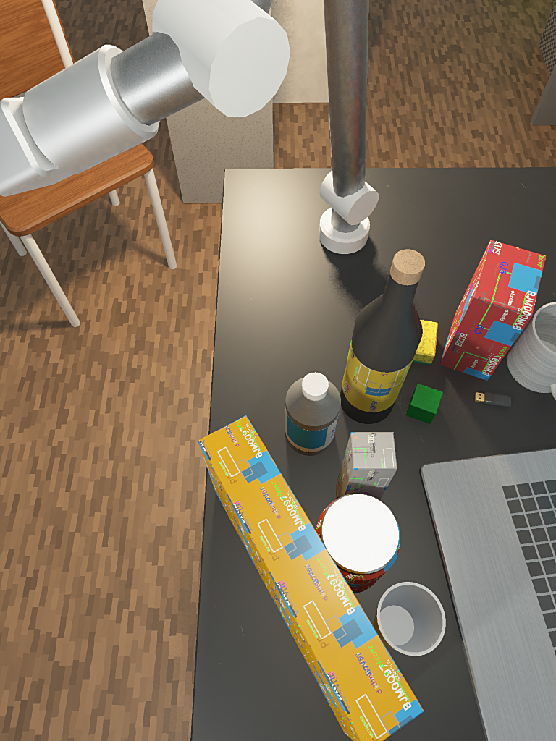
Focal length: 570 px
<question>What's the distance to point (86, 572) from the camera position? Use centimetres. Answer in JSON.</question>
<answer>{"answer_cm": 149.4}</answer>
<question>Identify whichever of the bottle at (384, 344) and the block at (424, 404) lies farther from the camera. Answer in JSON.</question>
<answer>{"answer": "block"}</answer>
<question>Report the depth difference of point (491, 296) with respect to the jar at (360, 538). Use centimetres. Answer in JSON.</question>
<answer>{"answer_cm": 10.1}</answer>
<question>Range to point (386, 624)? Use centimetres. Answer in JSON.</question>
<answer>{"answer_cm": 66.0}</answer>
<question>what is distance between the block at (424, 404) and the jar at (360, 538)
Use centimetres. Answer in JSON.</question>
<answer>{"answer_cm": 24.5}</answer>
